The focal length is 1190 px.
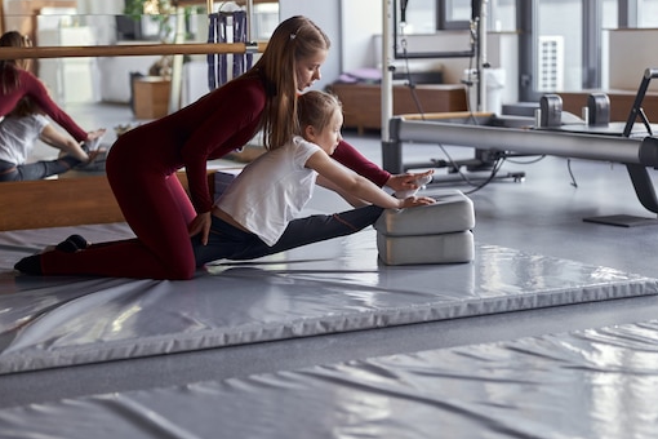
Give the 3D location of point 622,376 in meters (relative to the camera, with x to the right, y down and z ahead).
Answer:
(0.67, 0.36, 2.71)

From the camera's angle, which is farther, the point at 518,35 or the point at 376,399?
the point at 518,35

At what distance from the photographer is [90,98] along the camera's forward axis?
565 cm

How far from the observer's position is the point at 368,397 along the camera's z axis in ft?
8.51

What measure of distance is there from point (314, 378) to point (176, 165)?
1.32 m

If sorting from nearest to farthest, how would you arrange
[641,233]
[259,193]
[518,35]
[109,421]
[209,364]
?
[109,421] < [209,364] < [259,193] < [641,233] < [518,35]

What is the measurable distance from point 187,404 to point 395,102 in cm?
826

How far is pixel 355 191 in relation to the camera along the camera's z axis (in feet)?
12.4

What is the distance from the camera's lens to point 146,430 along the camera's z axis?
2393 millimetres

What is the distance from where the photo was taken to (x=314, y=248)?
4373mm

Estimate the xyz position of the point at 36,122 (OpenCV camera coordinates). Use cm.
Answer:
(-136, -45, 560)

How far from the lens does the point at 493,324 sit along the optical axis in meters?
3.30

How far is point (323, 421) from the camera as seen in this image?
8.00ft

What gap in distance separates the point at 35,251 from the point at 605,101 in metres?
3.10

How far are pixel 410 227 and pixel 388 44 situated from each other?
3.42 meters

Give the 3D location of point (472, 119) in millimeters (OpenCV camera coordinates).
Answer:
(852, -592, 7041)

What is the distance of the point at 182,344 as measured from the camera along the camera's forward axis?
3.06 m

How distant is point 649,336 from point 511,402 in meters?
0.70

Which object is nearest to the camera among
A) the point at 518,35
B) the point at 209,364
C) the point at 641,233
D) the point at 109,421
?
the point at 109,421

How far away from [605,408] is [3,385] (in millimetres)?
1398

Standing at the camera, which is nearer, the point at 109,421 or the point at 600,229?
the point at 109,421

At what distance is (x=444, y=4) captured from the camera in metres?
11.2

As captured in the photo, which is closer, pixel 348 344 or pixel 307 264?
pixel 348 344
